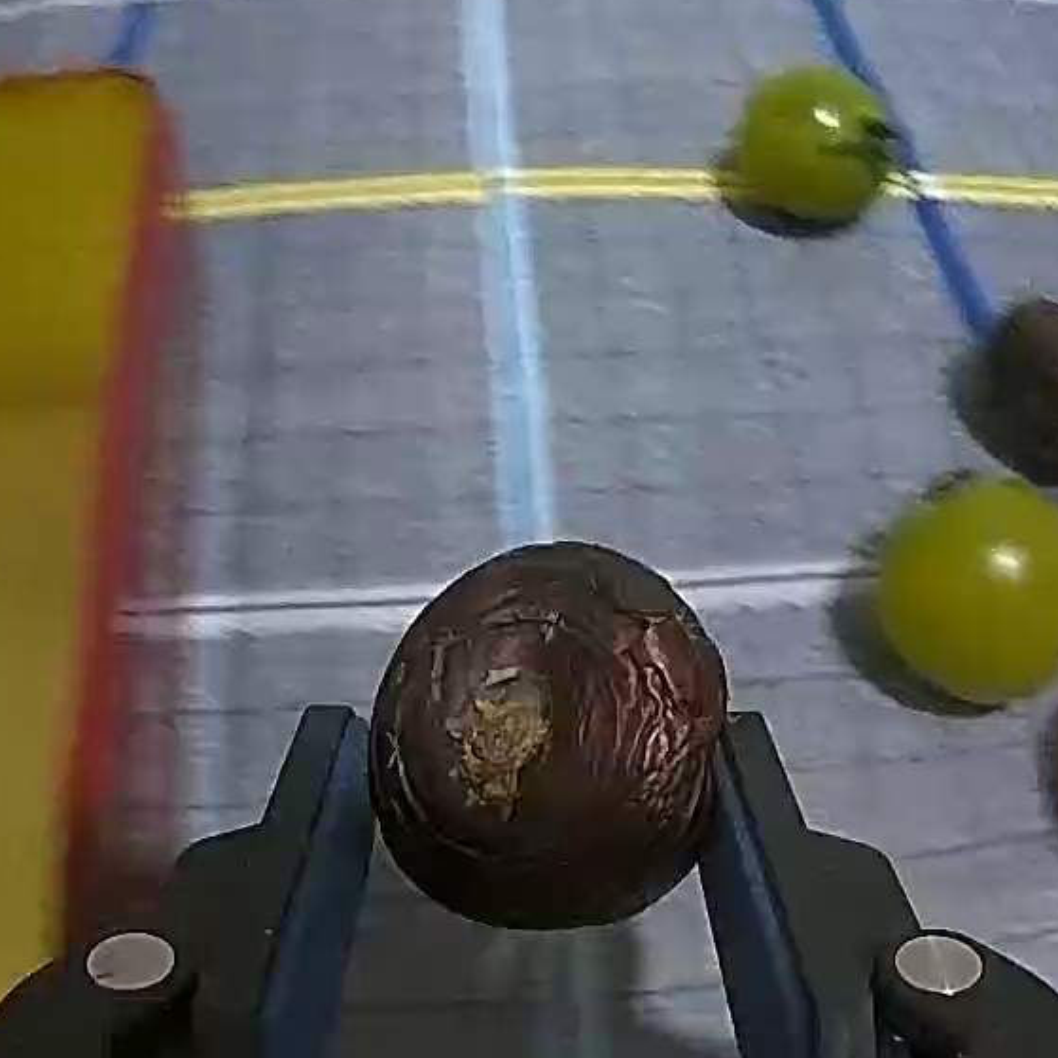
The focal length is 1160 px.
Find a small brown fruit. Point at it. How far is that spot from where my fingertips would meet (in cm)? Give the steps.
Where the fingertips would meet: at (522, 739), depth ≈ 13.1 cm
Small brown fruit: at (547, 706), depth ≈ 10.8 cm
Forward = object depth - fingertip depth = 10.8 - 13.1 = -2.3 cm
Right of the fingertips ≈ 0.2 cm
Down from the fingertips ≈ -0.9 cm
Distance = √(forward² + right² + down²) = √((-2.3)² + 0.2² + (-0.9)²) = 2.5 cm
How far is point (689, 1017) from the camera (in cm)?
15.6
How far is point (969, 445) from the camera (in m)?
0.224
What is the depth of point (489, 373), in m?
0.234
